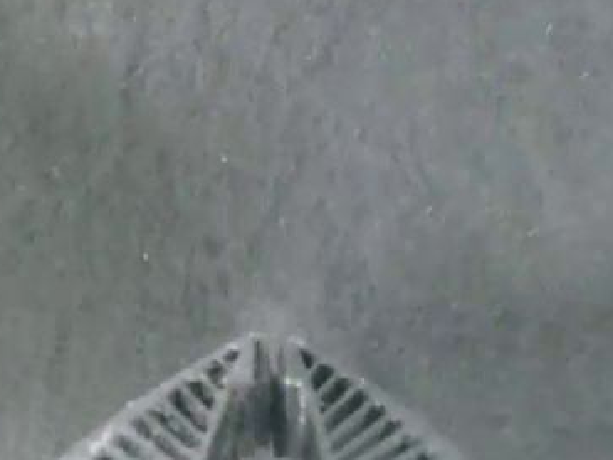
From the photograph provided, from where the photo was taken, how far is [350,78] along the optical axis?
18.3 cm

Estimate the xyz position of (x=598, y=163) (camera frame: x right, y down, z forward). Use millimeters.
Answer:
(64, -14, 166)

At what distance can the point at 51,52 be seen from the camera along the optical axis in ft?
0.66

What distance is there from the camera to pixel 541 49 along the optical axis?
0.17m

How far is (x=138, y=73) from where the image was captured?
0.19 m

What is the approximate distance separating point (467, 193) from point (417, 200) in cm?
1.1

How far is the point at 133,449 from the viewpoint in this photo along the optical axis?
98 millimetres

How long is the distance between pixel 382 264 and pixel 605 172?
52mm

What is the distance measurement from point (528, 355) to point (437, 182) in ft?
0.14

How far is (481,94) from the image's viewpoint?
0.575 ft

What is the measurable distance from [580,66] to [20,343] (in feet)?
0.48

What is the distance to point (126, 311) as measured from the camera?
0.593ft

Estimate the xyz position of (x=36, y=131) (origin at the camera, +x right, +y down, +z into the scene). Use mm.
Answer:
(-69, -25, 196)

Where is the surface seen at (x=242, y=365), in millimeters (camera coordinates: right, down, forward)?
(-10, 21, 120)

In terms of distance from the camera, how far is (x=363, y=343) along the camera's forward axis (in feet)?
0.55

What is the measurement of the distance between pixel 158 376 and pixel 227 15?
0.297 ft

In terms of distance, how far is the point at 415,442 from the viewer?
0.338 ft

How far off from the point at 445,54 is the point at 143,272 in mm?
88
